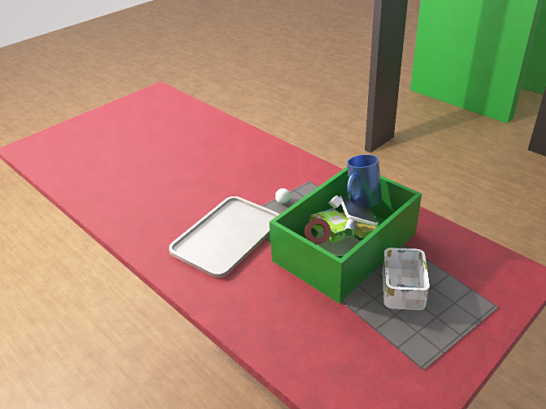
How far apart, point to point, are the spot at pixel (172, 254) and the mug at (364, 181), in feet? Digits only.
1.6
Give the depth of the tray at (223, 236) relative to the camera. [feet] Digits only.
4.4
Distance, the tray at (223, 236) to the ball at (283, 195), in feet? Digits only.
0.6
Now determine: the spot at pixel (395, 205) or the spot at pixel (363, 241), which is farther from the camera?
spot at pixel (395, 205)
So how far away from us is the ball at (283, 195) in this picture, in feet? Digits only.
4.6
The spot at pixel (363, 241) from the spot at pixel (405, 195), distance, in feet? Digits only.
0.7
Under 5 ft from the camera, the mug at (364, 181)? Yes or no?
Yes.
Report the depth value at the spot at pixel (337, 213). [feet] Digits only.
4.2
